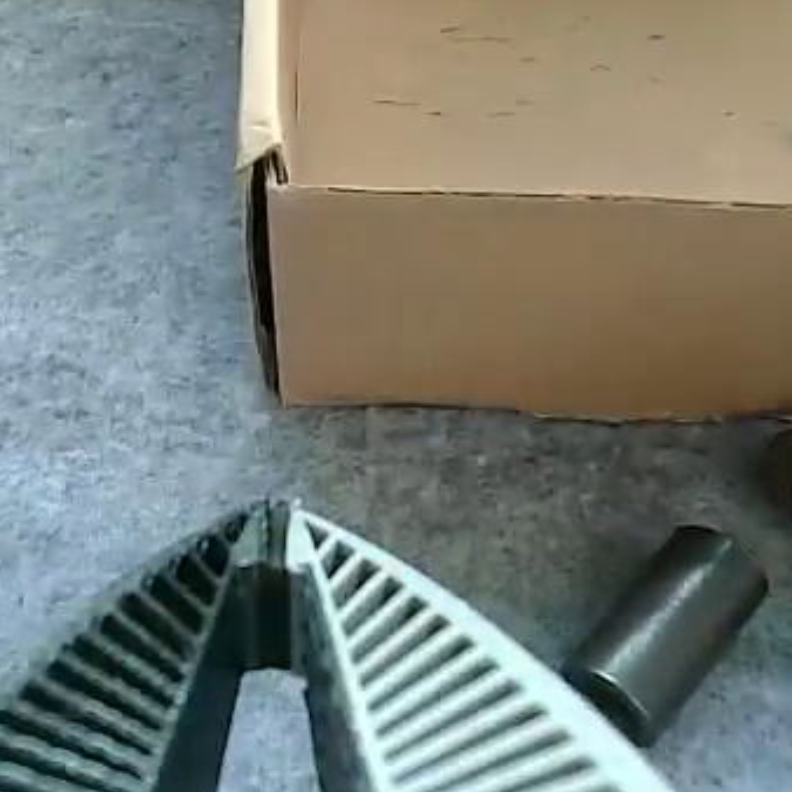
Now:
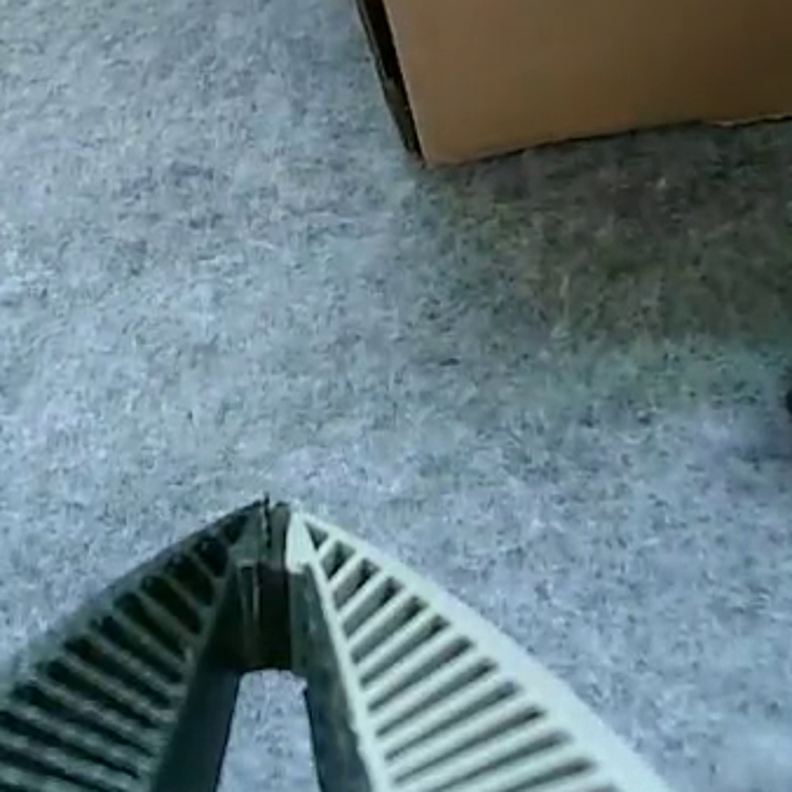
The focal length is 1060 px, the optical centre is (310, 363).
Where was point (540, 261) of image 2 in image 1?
[368, 509]
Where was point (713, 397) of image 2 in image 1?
hidden
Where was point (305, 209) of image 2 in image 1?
[166, 421]
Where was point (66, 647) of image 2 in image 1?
on the gripper
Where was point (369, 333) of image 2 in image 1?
hidden
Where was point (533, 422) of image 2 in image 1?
hidden
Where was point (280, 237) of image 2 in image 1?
[137, 443]
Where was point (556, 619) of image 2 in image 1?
out of view
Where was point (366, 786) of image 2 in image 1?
on the gripper
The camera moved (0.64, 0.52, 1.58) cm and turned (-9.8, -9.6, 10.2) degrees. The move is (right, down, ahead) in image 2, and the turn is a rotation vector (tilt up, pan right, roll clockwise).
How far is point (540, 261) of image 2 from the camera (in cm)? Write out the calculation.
Match in image 1: (368, 509)
Lens distortion: small
Without the rotation = (368, 509) rotated by (9.8, 9.6, -10.2) degrees = (557, 300)
Disparity in y = 300 - 261 = 39 px
Pixels from centre = 300 - 363 = -63 px
Depth = (focal length * move down - pixels from centre * move ahead) / disparity = (1060 * 0.52 - (-63) * 1.58) / 39 = (551.2 - (-99.54)) / 39 = 650.74 / 39 = 16.7 cm
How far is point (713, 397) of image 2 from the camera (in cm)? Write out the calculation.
Match in image 1: hidden, so can't triangulate
Estimated depth ~ 15.9 cm
